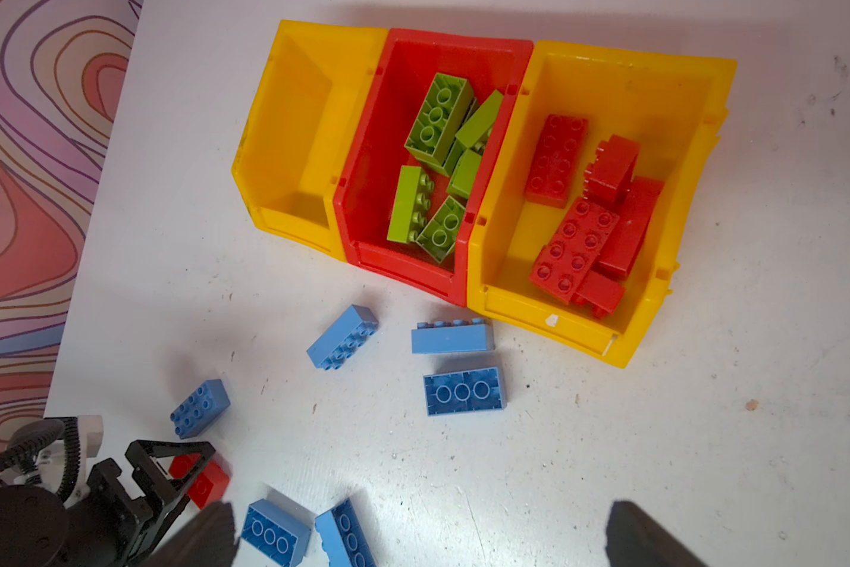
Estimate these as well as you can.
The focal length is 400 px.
Nudging the light blue lego @ x=277, y=533 so it sits nearer the image's vertical centre line means moving it which way, left or right?
a. right
b. left
a. right

Which way should I slide the picture under the crop box to centre the light blue lego @ x=277, y=533, left or right?
a. left
b. right
b. right

